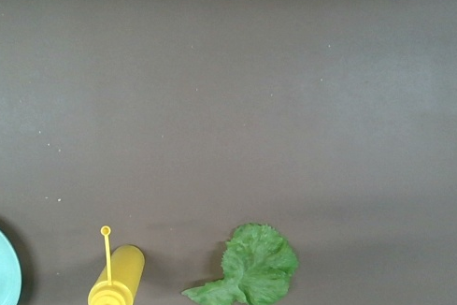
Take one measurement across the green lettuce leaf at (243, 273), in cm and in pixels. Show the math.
Actual size ≈ 10.3 cm
Edge pixels: (222, 256), (275, 301)
Size in pixels = √((275 − 222)² + (301 − 256)²) = 70 px
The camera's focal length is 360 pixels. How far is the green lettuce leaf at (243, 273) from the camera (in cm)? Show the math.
Distance from the camera = focal length × actual size ÷ size in pixels = 360 × 10.3 ÷ 70 = 53.0 cm
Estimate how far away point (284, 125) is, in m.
0.506
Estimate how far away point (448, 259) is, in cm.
54.9
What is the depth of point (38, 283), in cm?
52.0
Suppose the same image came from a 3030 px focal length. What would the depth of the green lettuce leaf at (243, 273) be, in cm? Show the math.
Distance from the camera = focal length × actual size ÷ size in pixels = 3030 × 10.3 ÷ 70 = 445.8 cm
